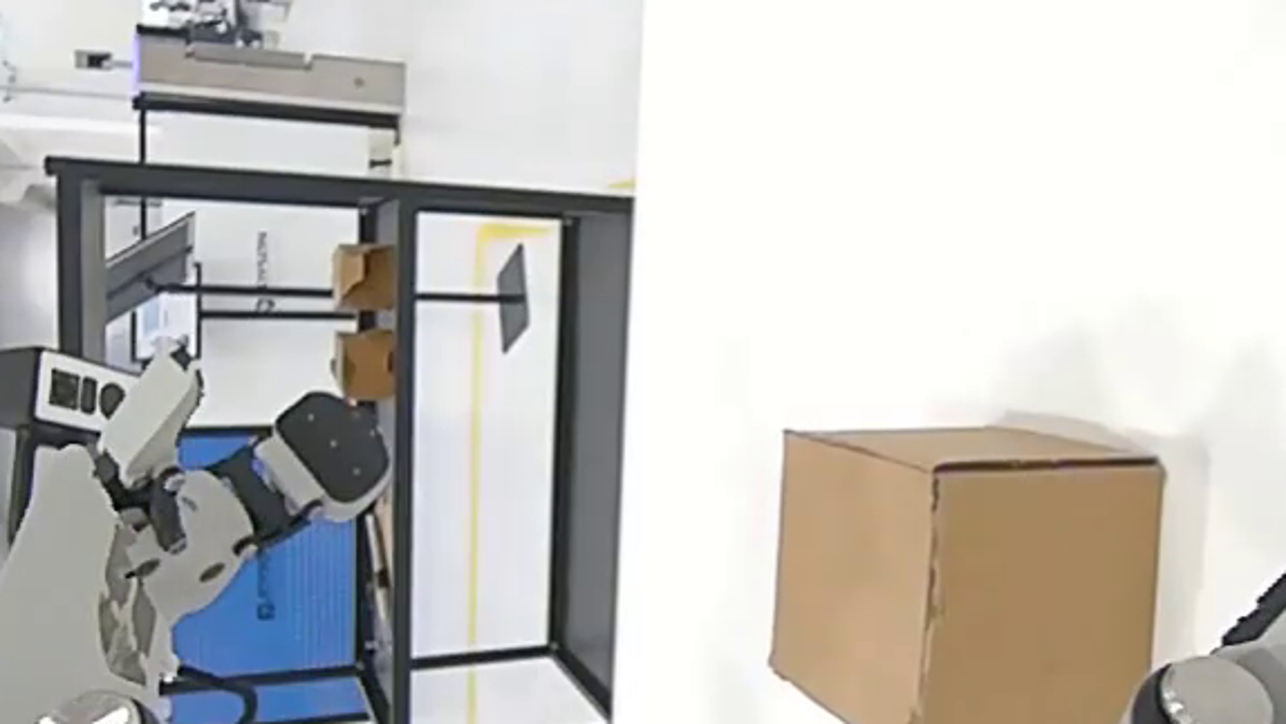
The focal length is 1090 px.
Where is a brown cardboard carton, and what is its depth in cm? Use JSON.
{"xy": [964, 601], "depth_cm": 29.7}
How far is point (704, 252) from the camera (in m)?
0.61
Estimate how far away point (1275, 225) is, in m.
0.28
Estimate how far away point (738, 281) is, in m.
0.57
